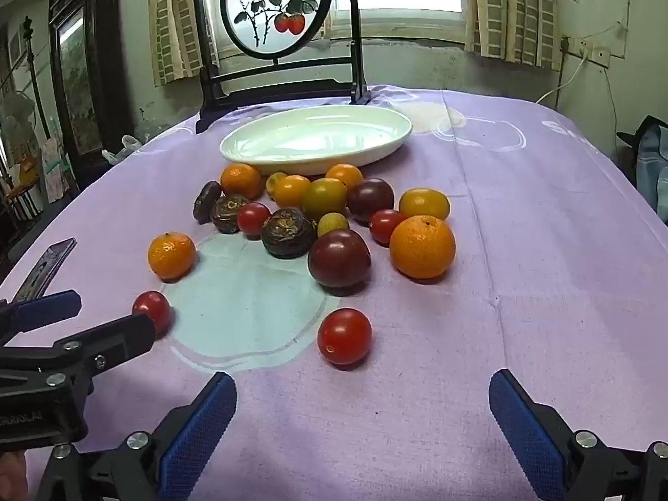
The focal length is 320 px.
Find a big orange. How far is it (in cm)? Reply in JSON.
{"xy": [423, 244], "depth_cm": 19.8}
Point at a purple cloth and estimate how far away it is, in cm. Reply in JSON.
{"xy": [378, 480], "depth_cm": 12.5}
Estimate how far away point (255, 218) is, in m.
0.25
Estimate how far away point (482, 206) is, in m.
0.28
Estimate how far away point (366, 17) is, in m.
0.86
